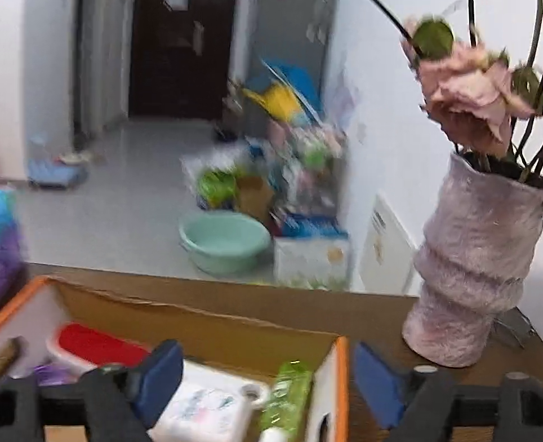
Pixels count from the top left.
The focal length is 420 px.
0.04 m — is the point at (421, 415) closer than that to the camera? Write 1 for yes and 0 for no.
0
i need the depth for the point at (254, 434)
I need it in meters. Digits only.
0.345
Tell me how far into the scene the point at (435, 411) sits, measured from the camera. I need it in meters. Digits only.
0.072
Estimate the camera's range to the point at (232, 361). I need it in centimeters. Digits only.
41.4
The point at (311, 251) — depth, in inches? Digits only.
66.0
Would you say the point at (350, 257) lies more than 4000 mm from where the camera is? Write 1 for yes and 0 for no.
0
